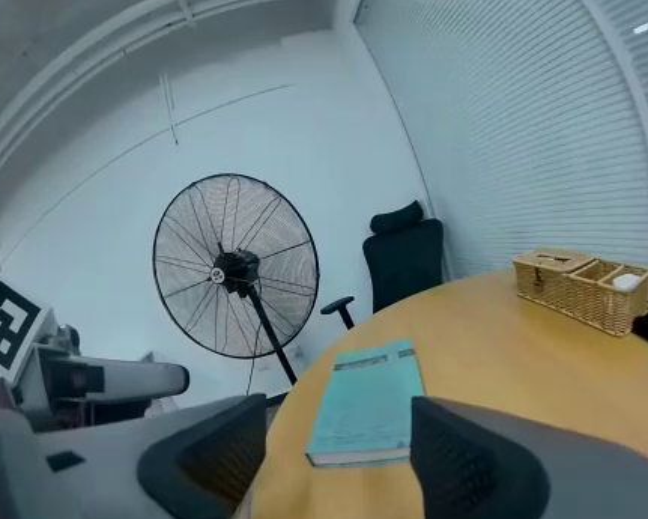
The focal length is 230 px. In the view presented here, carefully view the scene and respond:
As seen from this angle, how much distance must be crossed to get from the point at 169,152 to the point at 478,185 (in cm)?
174.4

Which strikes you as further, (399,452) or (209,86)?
(209,86)

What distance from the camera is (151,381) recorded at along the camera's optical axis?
0.435 ft

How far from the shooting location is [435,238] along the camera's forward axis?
1.125m

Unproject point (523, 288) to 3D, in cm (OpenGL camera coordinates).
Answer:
(47.0, -5.9, -42.4)

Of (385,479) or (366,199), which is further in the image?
(366,199)

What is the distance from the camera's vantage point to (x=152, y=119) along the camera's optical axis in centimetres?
124.1

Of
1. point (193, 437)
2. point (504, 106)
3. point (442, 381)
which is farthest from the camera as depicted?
point (504, 106)

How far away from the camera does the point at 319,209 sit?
1381 mm

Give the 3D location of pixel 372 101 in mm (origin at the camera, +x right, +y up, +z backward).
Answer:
(277, 956, -1222)

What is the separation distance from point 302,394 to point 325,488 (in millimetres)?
219

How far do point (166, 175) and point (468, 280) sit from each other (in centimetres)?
172.3

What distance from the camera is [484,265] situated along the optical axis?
92.7 cm

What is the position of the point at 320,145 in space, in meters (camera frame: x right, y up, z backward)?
(-0.023, 0.704, -1.338)

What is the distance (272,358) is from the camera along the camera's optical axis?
57.10 inches

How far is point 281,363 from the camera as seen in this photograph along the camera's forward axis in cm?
99.1

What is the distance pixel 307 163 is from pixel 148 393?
1.398 m

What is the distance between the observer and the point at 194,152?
1.289 meters

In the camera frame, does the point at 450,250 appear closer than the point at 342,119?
Yes

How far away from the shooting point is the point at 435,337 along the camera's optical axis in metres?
0.444

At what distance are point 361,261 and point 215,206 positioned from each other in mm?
903

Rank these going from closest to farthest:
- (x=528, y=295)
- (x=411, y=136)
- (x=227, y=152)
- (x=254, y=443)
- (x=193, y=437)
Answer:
(x=193, y=437) → (x=254, y=443) → (x=528, y=295) → (x=411, y=136) → (x=227, y=152)

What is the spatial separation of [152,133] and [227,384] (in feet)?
5.904
